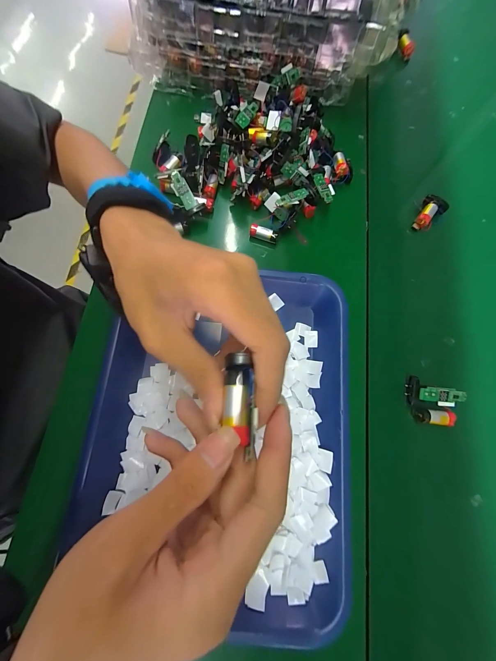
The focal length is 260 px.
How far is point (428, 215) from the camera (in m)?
0.35
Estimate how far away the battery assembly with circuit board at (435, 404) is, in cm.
28.8
